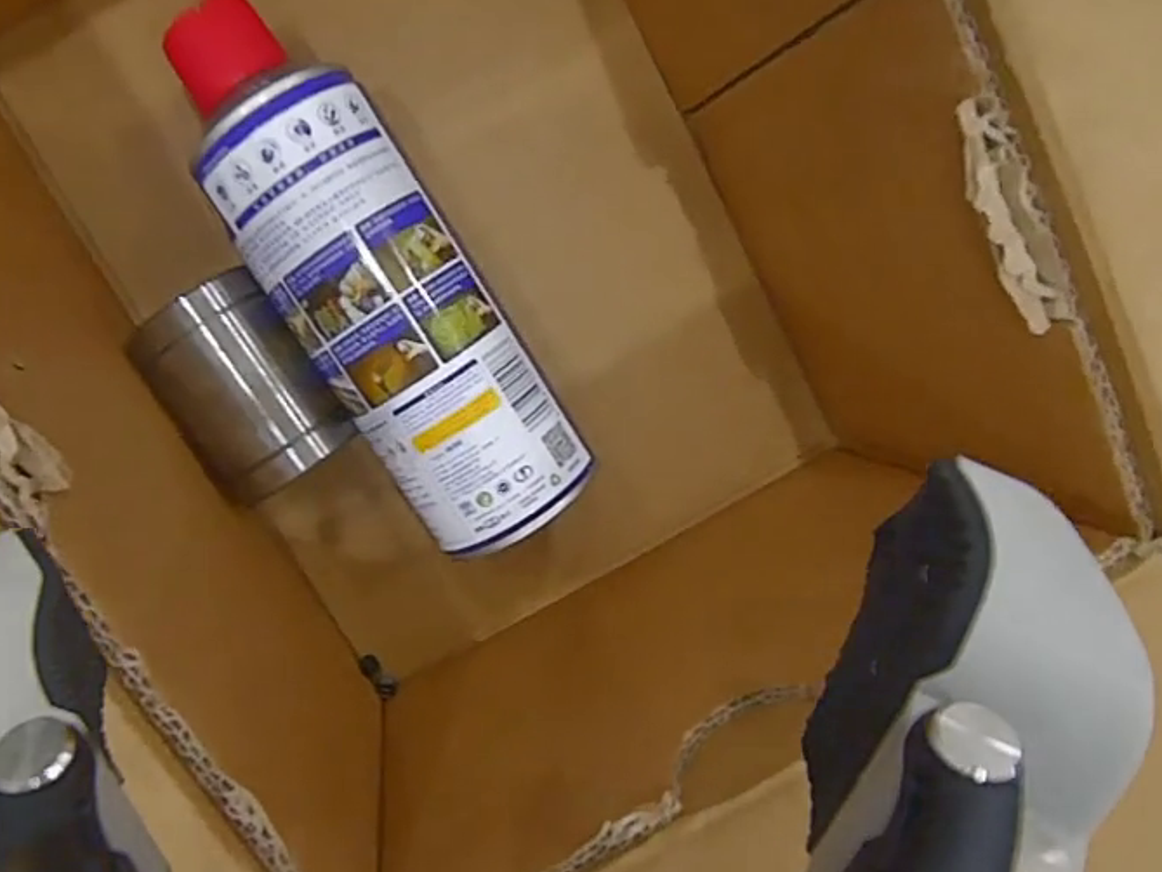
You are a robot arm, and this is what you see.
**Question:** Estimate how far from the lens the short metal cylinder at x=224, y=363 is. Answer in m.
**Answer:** 0.269 m

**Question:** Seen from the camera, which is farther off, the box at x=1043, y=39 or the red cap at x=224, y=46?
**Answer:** the red cap

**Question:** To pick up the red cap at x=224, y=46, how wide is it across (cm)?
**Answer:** 3.1 cm

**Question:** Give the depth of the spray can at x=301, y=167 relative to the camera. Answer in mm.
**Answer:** 243 mm

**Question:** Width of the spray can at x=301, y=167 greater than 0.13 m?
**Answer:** no

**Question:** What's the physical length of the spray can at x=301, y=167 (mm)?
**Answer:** 194 mm

